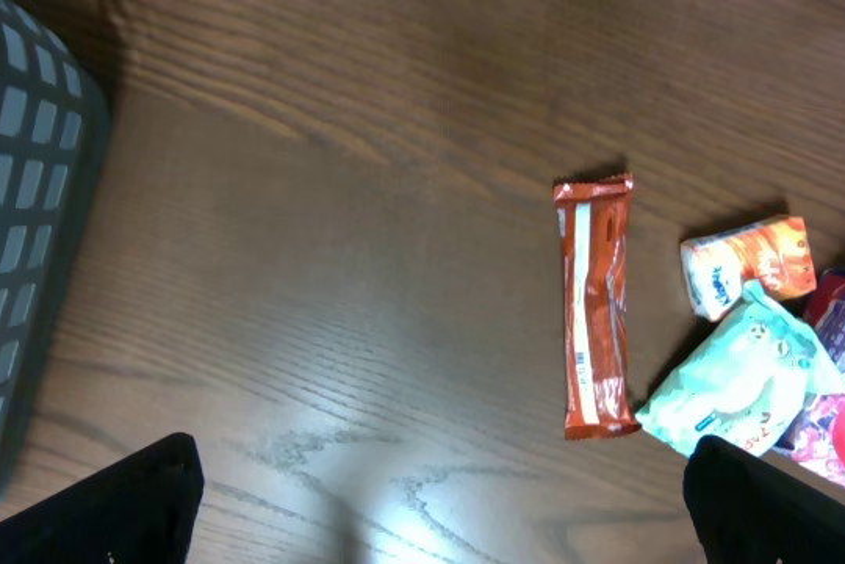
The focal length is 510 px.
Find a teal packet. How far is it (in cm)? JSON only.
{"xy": [731, 394], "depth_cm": 32.4}
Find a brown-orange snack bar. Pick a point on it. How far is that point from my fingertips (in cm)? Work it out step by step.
Where the fingertips would meet: pixel (435, 463), depth ≈ 9.5 cm
Brown-orange snack bar: pixel (592, 202), depth ≈ 33.7 cm
Ahead = object depth − fingertip depth = 33.7 − 9.5 = 24.2 cm
Right of the fingertips ≈ 10.1 cm
Down from the fingertips ≈ -8.7 cm
Total distance = √(ahead² + right² + down²) = √(24.2² + 10.1² + (-8.7)²) = 27.6 cm
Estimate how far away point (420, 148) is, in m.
0.348
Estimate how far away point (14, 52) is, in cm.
24.2
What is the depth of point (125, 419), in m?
0.360
